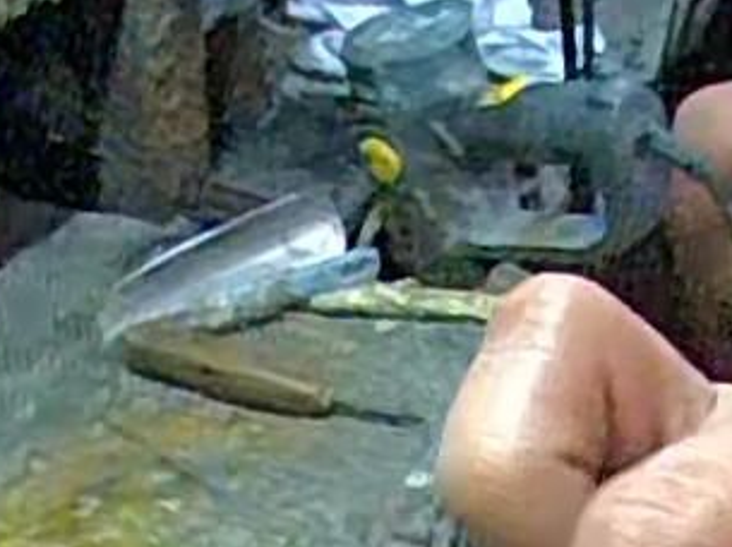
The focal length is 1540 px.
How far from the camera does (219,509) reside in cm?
64.6

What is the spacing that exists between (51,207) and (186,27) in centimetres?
11.8

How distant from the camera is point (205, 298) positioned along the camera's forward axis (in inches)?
30.22

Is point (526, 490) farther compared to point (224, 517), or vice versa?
point (224, 517)

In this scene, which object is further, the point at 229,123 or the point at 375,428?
the point at 229,123

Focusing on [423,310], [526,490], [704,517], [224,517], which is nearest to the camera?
[704,517]

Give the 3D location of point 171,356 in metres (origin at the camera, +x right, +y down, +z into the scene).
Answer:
(-0.088, 0.038, 0.721)

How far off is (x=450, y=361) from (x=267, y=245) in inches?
4.86

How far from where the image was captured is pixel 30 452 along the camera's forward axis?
68.3 centimetres

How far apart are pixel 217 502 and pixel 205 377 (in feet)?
0.27

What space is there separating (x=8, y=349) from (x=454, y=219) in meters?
0.24

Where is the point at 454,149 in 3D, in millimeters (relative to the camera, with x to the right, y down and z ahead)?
(46, -64, 795)

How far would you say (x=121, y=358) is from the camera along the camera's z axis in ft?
2.39

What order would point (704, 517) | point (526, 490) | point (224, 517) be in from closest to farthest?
point (704, 517) → point (526, 490) → point (224, 517)

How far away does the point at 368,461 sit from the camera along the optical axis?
67.2 centimetres

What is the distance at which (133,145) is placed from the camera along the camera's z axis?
33.40 inches

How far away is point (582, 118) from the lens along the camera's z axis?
2.477 ft

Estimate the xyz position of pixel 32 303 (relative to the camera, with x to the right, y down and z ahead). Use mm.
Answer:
(-163, 15, 780)

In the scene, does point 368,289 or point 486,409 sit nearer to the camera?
point 486,409

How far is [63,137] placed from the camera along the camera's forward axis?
0.82 metres

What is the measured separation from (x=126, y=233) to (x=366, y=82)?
0.16m

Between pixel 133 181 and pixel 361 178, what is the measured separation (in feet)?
0.42

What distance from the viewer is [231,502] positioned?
0.65m
